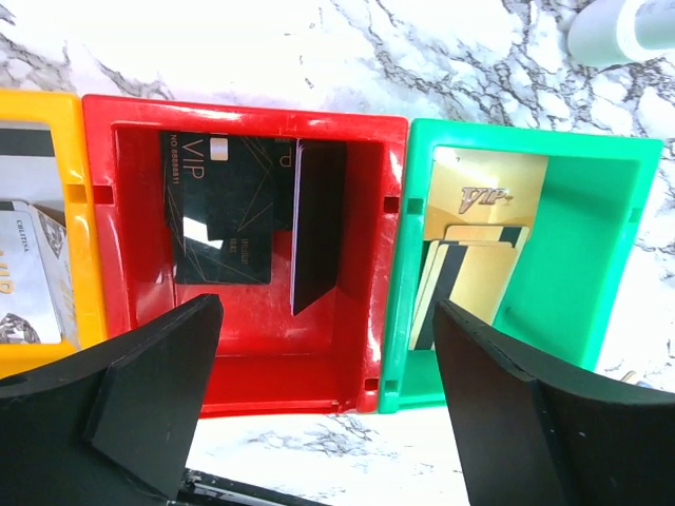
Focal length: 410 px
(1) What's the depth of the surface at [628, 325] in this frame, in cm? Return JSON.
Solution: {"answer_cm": 32.0}
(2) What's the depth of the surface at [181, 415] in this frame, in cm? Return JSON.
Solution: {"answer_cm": 11.7}
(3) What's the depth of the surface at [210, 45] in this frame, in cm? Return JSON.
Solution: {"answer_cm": 21.2}
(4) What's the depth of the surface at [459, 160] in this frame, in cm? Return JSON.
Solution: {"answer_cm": 23.0}
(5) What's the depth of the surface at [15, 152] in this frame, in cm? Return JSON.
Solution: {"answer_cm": 19.9}
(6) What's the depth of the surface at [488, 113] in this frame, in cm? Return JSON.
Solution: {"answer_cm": 24.7}
